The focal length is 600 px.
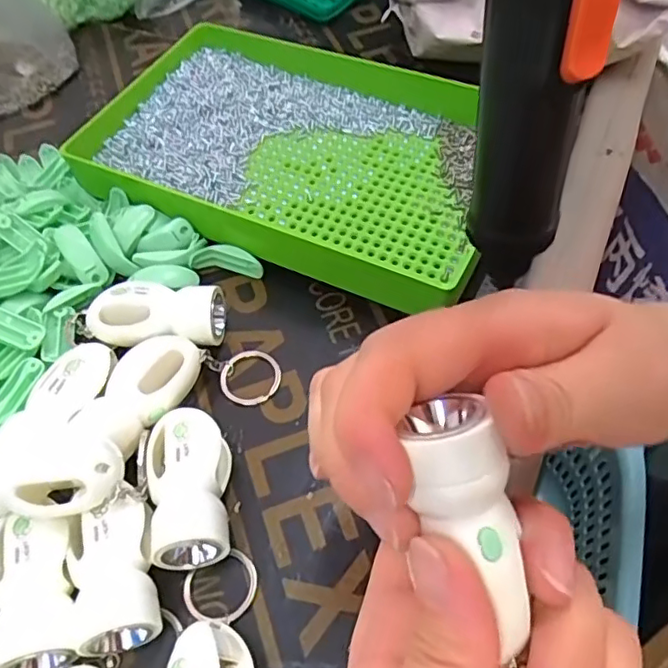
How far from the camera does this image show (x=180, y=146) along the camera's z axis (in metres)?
0.36

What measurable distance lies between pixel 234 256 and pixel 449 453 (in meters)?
0.22

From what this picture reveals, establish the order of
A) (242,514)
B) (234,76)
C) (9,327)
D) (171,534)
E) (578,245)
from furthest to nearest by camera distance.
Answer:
1. (234,76)
2. (578,245)
3. (9,327)
4. (242,514)
5. (171,534)

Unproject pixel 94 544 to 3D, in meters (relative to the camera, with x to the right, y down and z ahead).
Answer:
(-0.091, 0.080, 0.230)

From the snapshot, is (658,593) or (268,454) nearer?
(268,454)

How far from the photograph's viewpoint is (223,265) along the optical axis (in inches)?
13.27

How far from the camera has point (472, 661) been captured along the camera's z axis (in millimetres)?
129

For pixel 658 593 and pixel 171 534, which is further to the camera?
pixel 658 593

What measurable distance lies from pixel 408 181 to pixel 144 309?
16.6 cm

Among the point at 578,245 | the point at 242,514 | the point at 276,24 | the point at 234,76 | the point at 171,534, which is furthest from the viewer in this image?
the point at 276,24

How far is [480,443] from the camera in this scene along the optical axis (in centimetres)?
13.6

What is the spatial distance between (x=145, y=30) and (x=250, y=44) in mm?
137

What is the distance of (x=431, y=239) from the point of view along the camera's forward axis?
326 millimetres

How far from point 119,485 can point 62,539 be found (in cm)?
3.2

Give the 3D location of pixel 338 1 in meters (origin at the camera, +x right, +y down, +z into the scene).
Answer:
(0.004, -0.260, 0.471)

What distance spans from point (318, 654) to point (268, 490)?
6.8 cm

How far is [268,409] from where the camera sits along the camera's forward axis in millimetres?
290

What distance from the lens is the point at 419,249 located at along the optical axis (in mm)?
323

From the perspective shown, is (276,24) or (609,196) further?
(276,24)

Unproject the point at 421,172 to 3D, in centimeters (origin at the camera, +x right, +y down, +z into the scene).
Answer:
(5.1, -9.5, 35.4)

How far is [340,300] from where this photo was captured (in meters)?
0.32

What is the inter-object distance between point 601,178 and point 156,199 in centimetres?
25.3

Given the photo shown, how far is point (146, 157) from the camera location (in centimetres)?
36.4
